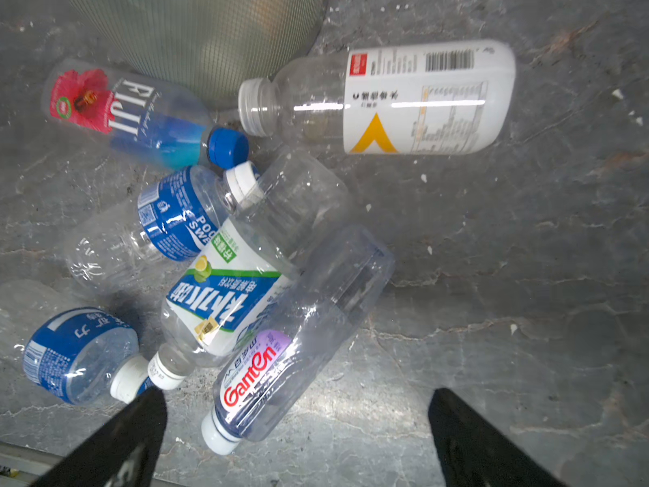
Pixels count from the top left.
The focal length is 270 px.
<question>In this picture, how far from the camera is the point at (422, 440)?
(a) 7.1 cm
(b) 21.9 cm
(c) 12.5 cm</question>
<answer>(b) 21.9 cm</answer>
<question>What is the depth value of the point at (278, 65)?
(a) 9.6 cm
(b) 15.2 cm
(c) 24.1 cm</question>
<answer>(c) 24.1 cm</answer>
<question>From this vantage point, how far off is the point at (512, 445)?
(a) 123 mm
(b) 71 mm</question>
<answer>(b) 71 mm</answer>
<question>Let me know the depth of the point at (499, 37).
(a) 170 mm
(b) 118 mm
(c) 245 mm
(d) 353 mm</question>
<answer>(c) 245 mm</answer>
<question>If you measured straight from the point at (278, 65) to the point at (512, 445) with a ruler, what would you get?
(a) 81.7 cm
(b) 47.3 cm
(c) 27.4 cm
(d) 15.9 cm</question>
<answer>(c) 27.4 cm</answer>
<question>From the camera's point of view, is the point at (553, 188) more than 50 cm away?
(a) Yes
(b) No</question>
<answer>(b) No</answer>
